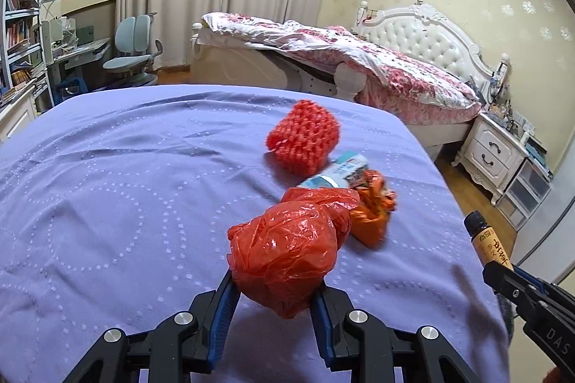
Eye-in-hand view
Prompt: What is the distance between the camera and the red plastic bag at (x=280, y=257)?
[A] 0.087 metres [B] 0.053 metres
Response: A

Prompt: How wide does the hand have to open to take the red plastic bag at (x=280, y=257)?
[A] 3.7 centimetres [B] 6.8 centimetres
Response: A

